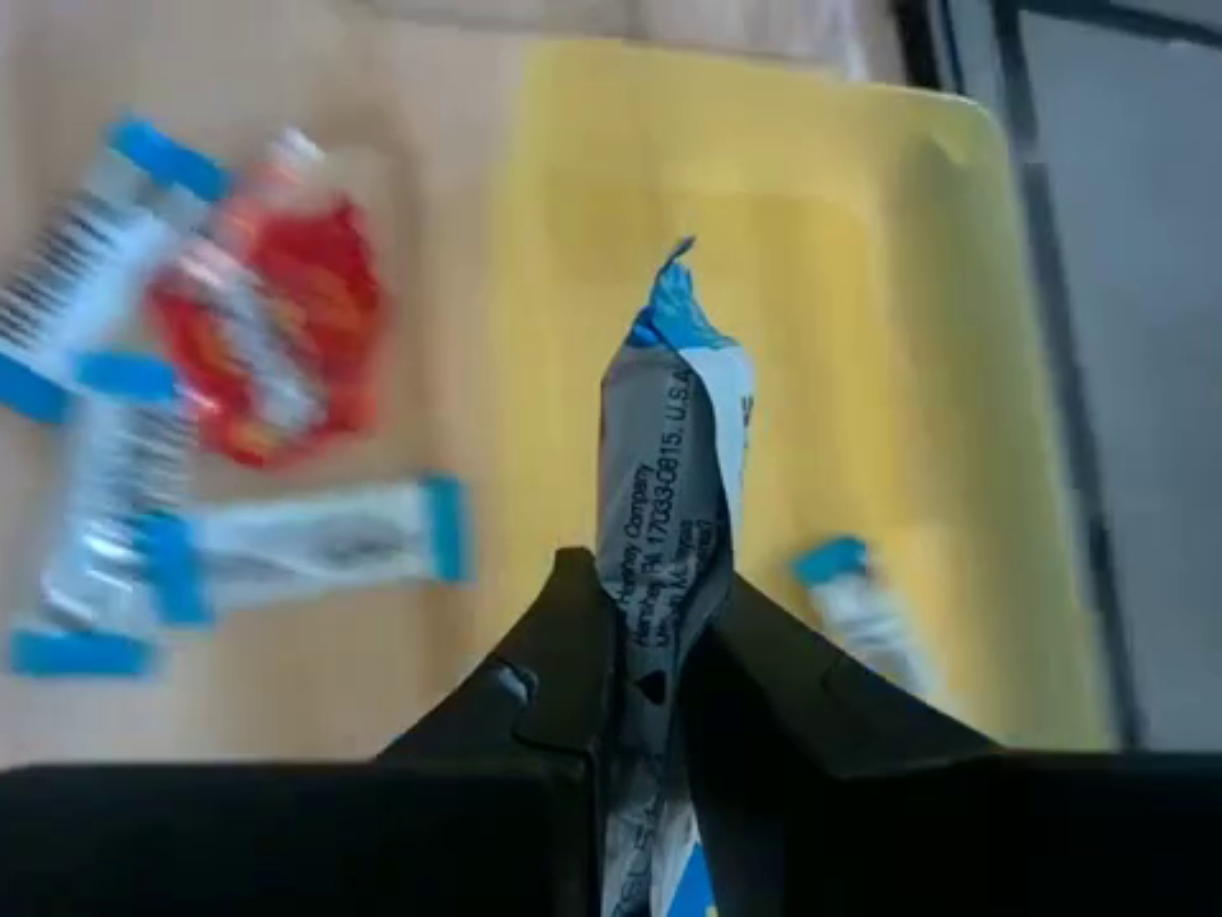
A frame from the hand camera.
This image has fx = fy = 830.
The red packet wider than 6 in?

No

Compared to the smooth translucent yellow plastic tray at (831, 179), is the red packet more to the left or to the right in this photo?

Left

